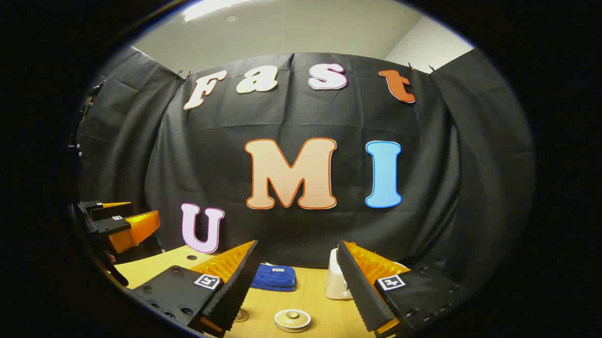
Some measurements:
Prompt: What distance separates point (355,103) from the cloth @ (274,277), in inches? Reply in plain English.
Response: Taking depth into account, point (355,103) and the cloth @ (274,277) are 35.8 in apart.

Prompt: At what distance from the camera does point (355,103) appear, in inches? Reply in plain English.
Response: In this image, the depth of point (355,103) is roughly 25.7 in.

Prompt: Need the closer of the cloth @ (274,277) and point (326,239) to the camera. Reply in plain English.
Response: Checking the cloth @ (274,277) against point (326,239), the one with less depth is the cloth @ (274,277).

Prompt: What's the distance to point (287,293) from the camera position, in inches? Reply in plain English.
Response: The z-distance from the camera to point (287,293) is 15.1 in.

